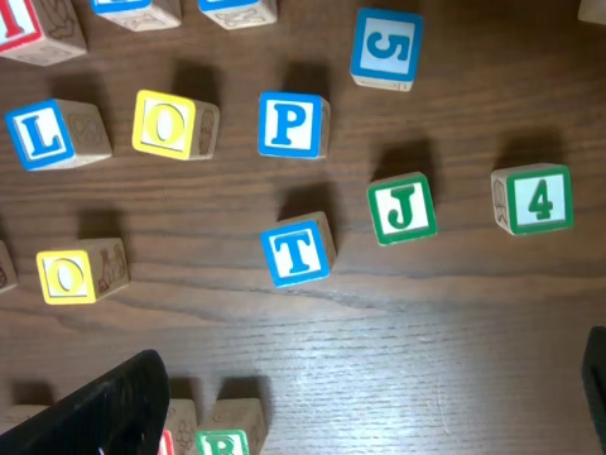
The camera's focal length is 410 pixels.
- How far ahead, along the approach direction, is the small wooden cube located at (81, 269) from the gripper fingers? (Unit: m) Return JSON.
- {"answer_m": 0.115}
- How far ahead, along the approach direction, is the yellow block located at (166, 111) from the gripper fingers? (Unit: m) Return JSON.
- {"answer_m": 0.132}
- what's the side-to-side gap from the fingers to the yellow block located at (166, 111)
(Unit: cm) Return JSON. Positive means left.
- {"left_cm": 9.7}
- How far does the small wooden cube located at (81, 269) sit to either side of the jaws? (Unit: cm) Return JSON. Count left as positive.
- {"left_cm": 15.1}
